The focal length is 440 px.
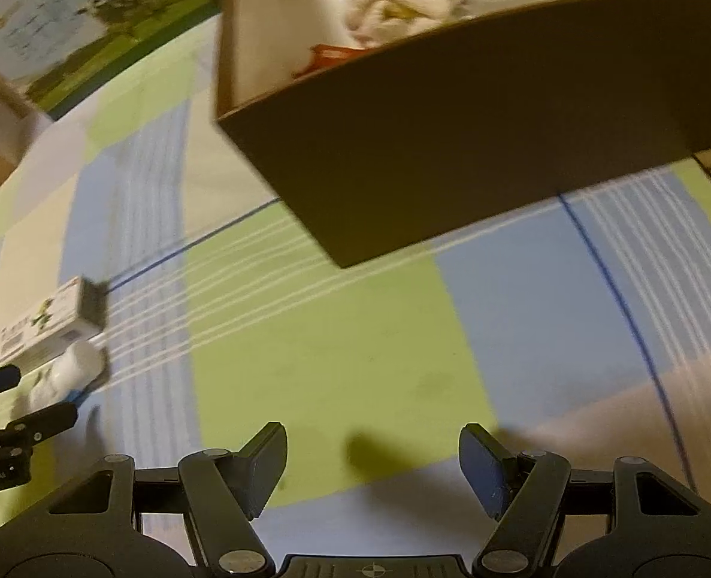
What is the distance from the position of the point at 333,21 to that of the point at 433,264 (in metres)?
0.26

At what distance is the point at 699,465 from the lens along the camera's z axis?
0.453ft

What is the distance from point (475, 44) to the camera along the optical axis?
0.416ft

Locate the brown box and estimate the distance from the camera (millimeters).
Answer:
[494, 139], 170 millimeters

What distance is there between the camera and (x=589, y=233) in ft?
0.66

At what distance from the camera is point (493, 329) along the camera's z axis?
0.20m

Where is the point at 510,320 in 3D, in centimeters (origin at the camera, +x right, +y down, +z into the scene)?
(7.1, 1.4, 19.6)

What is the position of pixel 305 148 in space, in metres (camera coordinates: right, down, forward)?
(-0.018, -0.051, 0.157)

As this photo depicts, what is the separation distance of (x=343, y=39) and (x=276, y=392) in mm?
280

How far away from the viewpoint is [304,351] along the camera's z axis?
225 mm

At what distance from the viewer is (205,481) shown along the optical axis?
0.257 feet

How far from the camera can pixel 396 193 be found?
190 mm

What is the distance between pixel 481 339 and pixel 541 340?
0.091ft

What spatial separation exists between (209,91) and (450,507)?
37.4 cm

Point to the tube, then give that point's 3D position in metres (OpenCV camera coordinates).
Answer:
[72, 369], at (-0.187, 0.049, 0.249)

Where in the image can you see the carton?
(54, 321)

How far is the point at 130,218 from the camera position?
323 millimetres

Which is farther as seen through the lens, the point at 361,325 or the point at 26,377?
the point at 26,377

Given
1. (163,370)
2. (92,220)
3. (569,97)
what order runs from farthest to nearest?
(92,220) → (163,370) → (569,97)

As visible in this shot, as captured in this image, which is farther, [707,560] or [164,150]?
[164,150]
